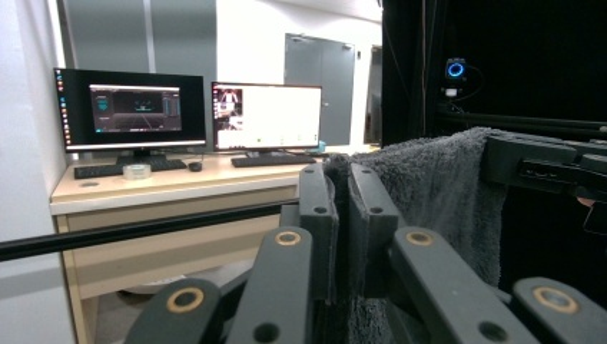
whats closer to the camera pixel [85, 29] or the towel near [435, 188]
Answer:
The towel near [435, 188]
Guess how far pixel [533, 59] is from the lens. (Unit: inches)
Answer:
42.8 in
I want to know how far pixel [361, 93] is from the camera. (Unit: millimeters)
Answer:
5752 mm
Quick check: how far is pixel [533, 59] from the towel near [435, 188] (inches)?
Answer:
49.2 in
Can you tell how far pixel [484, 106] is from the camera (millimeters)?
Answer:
1261 mm
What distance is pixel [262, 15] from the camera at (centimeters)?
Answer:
444.1 cm
